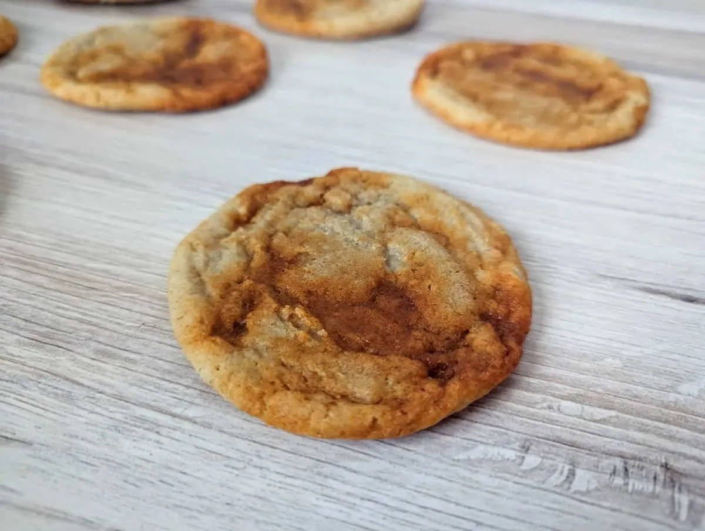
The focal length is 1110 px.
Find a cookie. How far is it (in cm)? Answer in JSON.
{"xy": [349, 304], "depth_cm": 25.8}
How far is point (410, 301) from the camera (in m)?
0.259
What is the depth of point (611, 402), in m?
0.247
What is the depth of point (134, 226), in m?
0.288
